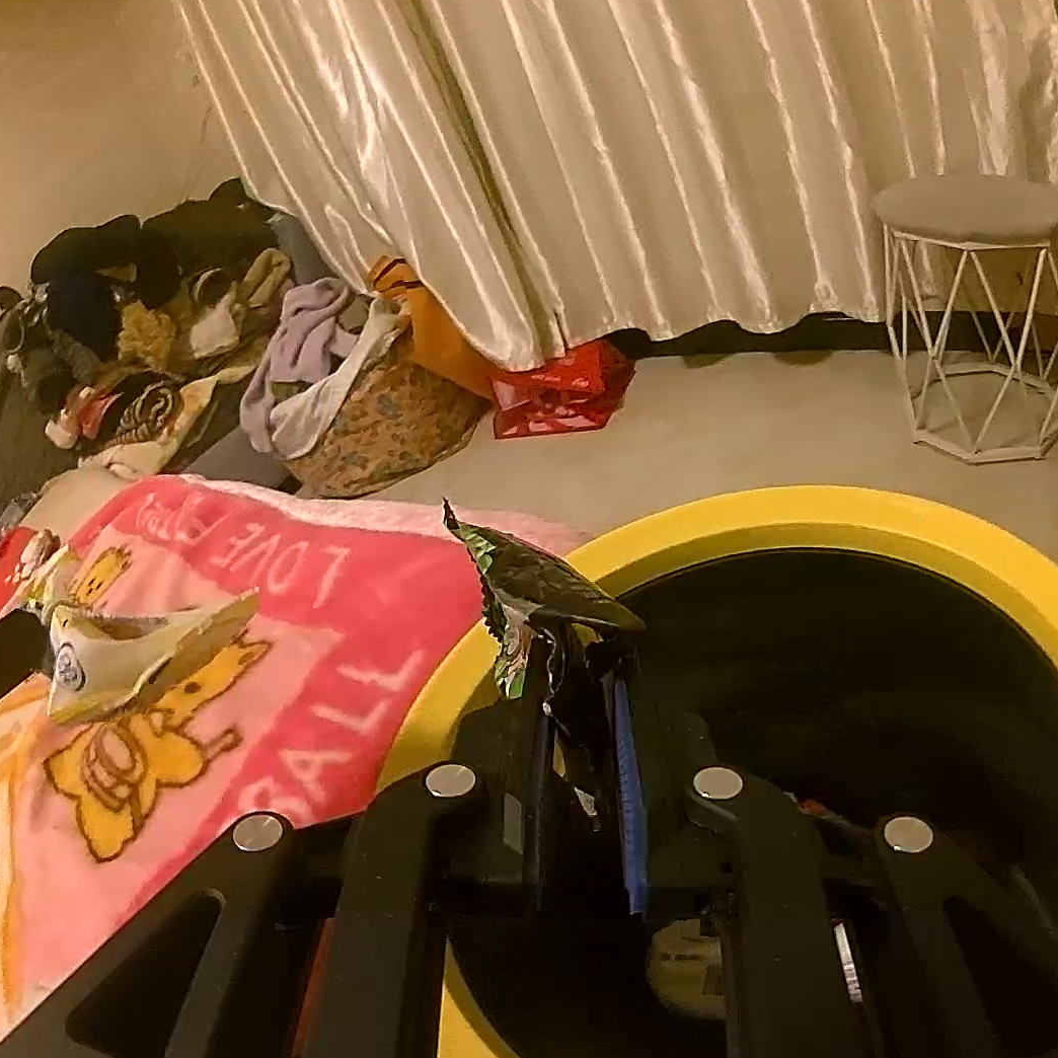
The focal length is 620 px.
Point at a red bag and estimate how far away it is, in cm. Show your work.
Location: (573, 391)
Endpoints: (493, 395), (629, 381)
Size in pixels = √((629 - 493)² + (395 - 381)²) = 137 px
True size ≈ 34.9 cm
Distance from the camera = focal length · true size / size in pixels = 620 · 34.9 / 137 = 157.9 cm
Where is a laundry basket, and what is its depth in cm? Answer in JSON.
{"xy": [877, 653], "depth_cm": 24.7}
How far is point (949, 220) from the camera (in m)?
0.741
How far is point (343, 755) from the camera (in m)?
0.265
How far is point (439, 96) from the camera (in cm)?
117.1
